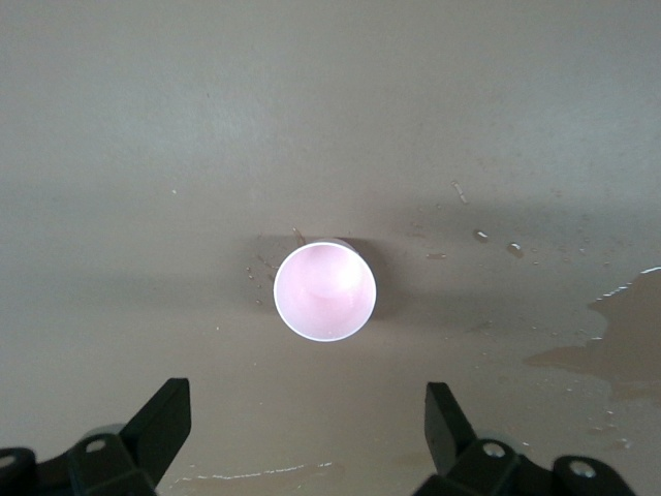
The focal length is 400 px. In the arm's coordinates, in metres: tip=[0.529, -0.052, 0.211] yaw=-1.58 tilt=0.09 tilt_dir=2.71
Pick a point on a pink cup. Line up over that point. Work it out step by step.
Pink cup: pixel (324, 288)
Spot straight below the gripper: (331, 279)
Gap right in the image ~ -0.006 m
Gap up in the image ~ -0.010 m
Image right, in the arm's axes = (cos(yaw), sin(yaw)) = (cos(-1.58), sin(-1.58)) = (-0.009, -1.000)
Image up, in the arm's axes = (-sin(yaw), cos(yaw)) = (1.000, -0.009)
Move = gap right * image right + gap up * image up = -0.006 * (-0.009, -1.000) + (-0.010) * (1.000, -0.009) = (-0.010, 0.006) m
Target = tip + move = (0.529, -0.052) + (-0.010, 0.006) = (0.519, -0.046) m
Length of the move = sqrt((-0.010)**2 + 0.006**2) = 0.012 m
Lined up already (within 0.02 m)? 0.012 < 0.02, so yes
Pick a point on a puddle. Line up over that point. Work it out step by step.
Puddle: pixel (625, 357)
Spot straight below the gripper: (331, 279)
Gap right in the image ~ 0.287 m
Gap up in the image ~ -0.084 m
Image right, in the arm's axes = (cos(yaw), sin(yaw)) = (cos(-1.58), sin(-1.58)) = (-0.009, -1.000)
Image up, in the arm's axes = (-sin(yaw), cos(yaw)) = (1.000, -0.009)
Move = gap right * image right + gap up * image up = 0.287 * (-0.009, -1.000) + (-0.084) * (1.000, -0.009) = (-0.087, -0.286) m
Target = tip + move = (0.529, -0.052) + (-0.087, -0.286) = (0.442, -0.338) m
Length of the move = sqrt((-0.087)**2 + (-0.286)**2) = 0.299 m
Lined up already (within 0.02 m)? 0.299 >= 0.02, so no
